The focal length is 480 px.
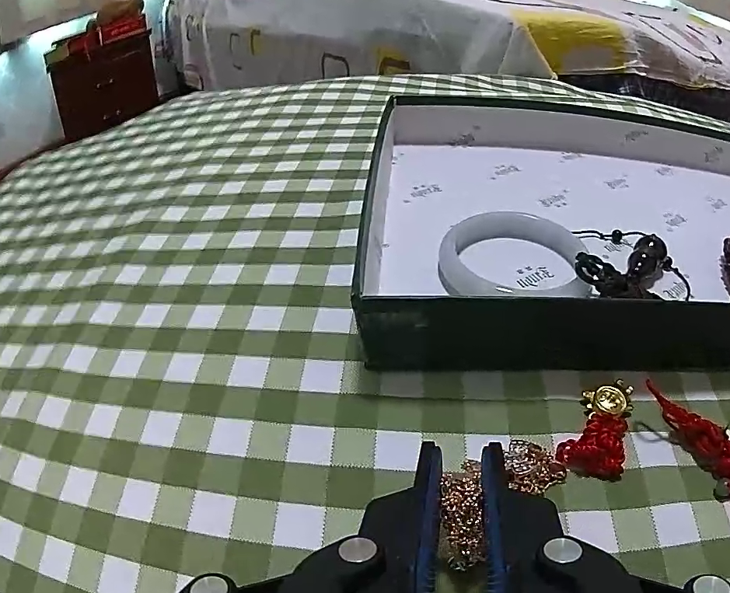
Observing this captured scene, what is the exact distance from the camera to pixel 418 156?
305 mm

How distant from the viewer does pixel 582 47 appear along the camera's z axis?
1.760ft

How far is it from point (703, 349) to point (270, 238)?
0.21 m

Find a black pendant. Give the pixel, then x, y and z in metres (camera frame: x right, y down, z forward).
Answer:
[633,265], at (0.119, -0.016, 0.192)

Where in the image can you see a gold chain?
[462,514]

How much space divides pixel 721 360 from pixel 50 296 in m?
0.33

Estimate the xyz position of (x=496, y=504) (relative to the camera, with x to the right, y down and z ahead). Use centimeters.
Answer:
(2.4, 4.0, 8.4)

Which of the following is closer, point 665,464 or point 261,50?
point 665,464

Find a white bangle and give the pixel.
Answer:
(508, 245)

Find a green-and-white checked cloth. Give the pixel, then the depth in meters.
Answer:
(150, 304), 0.213 meters

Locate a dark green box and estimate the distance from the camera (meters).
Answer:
(617, 335), 0.148 meters

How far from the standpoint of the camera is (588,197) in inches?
10.20

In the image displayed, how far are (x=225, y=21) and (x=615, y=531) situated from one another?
4.917ft

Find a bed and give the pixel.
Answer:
(462,18)

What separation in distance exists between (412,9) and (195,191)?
1.642ft

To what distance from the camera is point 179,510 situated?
13.5cm

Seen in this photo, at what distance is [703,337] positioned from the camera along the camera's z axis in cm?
14.5

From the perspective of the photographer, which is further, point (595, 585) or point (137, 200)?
point (137, 200)

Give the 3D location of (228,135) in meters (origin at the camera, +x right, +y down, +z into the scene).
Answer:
(-0.117, -0.132, 0.371)

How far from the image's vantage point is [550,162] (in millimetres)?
294

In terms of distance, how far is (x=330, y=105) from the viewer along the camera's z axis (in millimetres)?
403

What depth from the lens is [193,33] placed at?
1.49 m

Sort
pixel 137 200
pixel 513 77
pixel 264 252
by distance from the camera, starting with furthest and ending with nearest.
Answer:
pixel 513 77, pixel 137 200, pixel 264 252
